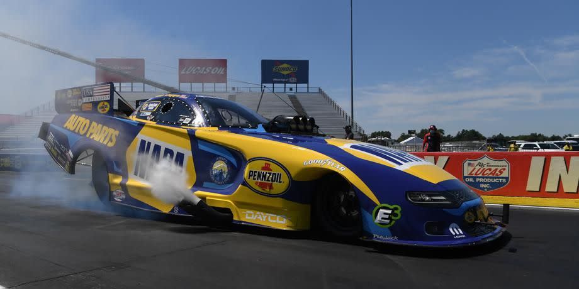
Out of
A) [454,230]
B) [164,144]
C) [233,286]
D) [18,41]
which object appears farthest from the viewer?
[18,41]

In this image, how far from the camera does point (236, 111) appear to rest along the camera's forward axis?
19.1 feet

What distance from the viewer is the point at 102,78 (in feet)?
154

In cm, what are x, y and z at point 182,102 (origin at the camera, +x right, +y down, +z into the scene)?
(-140, -55, 578)

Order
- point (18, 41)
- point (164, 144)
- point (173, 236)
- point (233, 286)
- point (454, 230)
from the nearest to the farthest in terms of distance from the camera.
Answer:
1. point (233, 286)
2. point (454, 230)
3. point (173, 236)
4. point (164, 144)
5. point (18, 41)

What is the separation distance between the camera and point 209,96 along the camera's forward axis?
5.91 metres

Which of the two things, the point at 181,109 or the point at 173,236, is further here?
the point at 181,109

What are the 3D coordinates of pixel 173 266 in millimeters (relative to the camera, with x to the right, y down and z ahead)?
(-906, 955, 3438)

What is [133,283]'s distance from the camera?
9.91 ft

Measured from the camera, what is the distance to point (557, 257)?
385 cm

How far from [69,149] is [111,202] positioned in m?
1.50

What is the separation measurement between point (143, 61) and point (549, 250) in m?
47.4

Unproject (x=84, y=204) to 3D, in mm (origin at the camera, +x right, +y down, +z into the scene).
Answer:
(-3244, 952, 6977)

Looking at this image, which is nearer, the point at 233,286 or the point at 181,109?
the point at 233,286

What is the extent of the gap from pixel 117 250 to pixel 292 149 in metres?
1.86

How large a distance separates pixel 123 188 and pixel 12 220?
1341mm

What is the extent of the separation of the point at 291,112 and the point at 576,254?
32368mm

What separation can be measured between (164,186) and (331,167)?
2.28 m

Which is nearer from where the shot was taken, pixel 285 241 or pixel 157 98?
pixel 285 241

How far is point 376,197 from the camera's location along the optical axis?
12.5ft

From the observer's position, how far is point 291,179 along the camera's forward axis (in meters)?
4.29

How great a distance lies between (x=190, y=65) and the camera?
45688mm

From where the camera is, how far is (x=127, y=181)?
5809 millimetres
